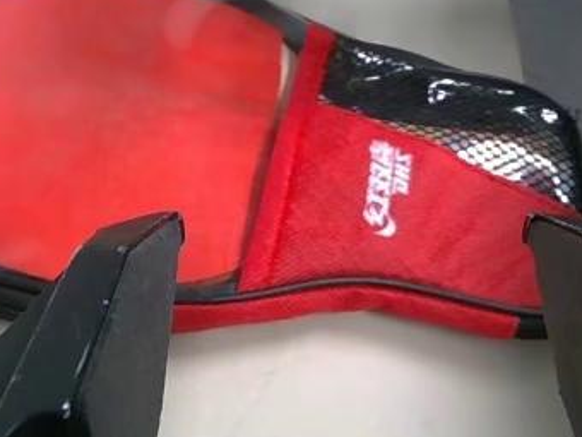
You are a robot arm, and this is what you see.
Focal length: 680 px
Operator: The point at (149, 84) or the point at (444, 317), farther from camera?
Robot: The point at (149, 84)
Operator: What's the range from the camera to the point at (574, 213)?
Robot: Approximately 9.4 in
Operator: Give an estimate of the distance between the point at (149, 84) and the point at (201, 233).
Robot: Approximately 2.7 in
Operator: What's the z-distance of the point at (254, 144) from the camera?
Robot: Approximately 9.2 in
